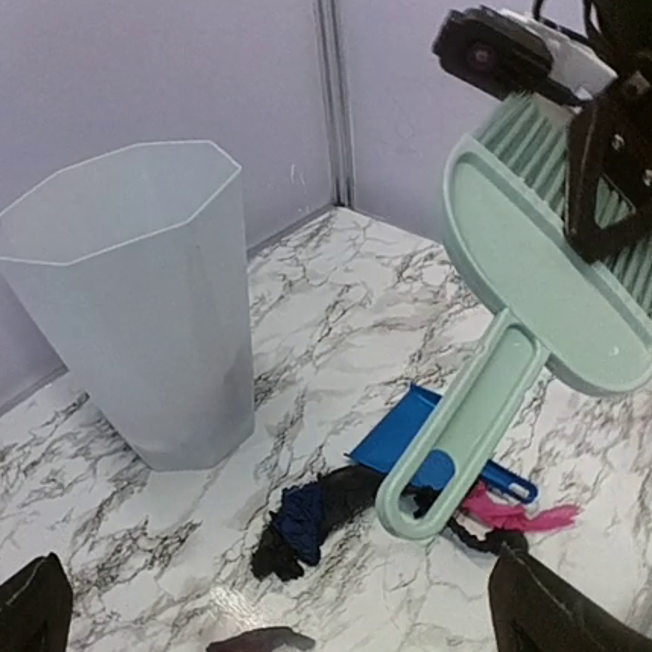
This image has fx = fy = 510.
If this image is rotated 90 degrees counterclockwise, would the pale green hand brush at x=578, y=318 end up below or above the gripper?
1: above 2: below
1

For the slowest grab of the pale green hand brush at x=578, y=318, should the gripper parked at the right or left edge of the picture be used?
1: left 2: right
1

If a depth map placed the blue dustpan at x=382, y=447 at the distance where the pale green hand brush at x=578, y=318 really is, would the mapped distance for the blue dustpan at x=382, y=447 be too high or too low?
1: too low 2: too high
1

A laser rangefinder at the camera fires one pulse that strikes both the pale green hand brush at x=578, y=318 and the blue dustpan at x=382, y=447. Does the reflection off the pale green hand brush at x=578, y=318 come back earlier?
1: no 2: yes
2

